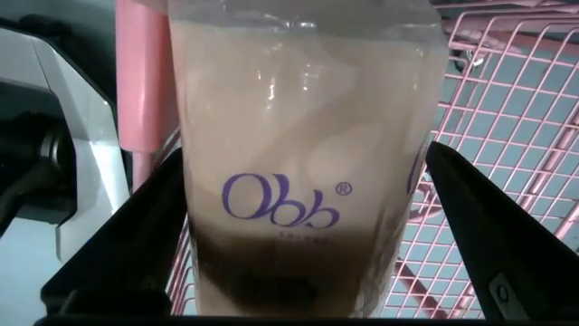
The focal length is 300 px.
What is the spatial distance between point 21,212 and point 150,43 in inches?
37.14

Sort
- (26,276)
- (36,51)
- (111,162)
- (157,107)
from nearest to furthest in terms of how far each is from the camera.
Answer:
(157,107)
(36,51)
(111,162)
(26,276)

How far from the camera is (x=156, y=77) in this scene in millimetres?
89

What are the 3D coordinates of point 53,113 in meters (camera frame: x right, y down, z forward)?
(-0.459, -0.101, 0.576)

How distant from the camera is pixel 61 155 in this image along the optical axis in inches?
25.35

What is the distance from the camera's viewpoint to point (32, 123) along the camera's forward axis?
59.2cm

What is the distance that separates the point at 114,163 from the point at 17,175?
0.605 feet

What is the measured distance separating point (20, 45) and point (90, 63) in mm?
185

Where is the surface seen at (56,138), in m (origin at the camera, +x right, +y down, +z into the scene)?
(-0.490, -0.057, 0.622)

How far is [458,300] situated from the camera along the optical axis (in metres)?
0.374

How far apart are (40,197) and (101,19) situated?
44.9 centimetres

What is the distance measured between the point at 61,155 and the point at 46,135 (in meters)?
0.051

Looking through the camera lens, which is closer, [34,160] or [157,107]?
[157,107]

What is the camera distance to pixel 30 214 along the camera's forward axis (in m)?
0.753

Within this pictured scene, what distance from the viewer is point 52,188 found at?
27.30 inches

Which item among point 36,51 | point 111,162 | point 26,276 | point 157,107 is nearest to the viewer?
point 157,107

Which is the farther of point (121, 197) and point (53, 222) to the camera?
point (53, 222)

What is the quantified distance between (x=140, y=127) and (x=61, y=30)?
784 mm

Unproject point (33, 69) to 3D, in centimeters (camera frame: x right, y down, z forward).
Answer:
(-44.6, -16.8, 51.4)

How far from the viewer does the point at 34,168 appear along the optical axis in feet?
2.031

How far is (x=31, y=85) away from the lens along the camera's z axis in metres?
0.528

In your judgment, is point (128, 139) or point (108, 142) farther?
point (108, 142)

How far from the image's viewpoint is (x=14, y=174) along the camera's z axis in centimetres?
58.8
